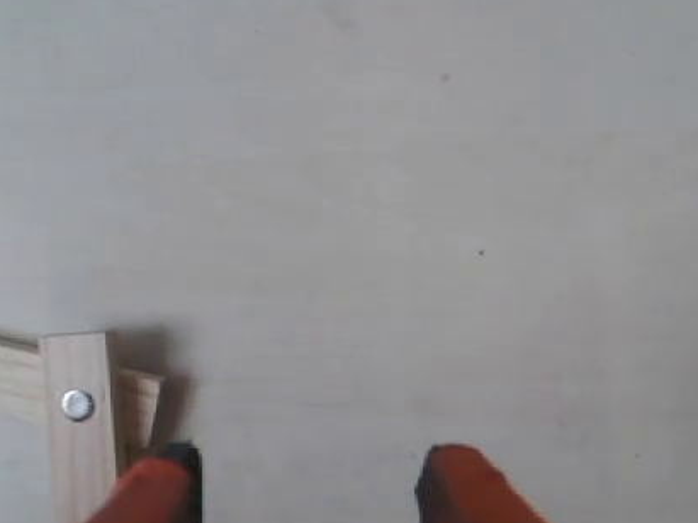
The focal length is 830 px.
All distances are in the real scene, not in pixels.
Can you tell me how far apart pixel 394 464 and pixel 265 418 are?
0.035 m

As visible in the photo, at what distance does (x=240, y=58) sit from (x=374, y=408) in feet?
0.319

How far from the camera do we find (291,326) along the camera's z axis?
0.707 feet

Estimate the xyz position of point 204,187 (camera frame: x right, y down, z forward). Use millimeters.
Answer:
(-38, -19, 219)

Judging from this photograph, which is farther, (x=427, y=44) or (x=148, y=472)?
(x=427, y=44)

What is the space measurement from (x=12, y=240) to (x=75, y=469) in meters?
0.064

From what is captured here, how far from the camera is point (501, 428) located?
0.685ft

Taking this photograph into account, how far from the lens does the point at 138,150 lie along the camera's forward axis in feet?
0.728

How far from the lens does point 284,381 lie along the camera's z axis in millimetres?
215

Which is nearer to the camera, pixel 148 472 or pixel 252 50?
pixel 148 472

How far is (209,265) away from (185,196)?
0.064 feet

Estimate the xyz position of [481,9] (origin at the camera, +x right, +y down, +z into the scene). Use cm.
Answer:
(3.3, -6.3, 21.4)

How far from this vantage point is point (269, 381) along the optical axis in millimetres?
215

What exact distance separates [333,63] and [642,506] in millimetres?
134

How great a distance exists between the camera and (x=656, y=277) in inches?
8.14

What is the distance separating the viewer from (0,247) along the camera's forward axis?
0.224 meters

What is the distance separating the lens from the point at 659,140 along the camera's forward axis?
0.683 ft

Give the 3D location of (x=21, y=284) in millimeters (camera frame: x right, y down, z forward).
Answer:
(-88, 6, 223)

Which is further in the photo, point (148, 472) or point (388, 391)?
point (388, 391)

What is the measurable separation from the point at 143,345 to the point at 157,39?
0.266 feet

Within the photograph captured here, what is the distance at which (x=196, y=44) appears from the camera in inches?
8.72
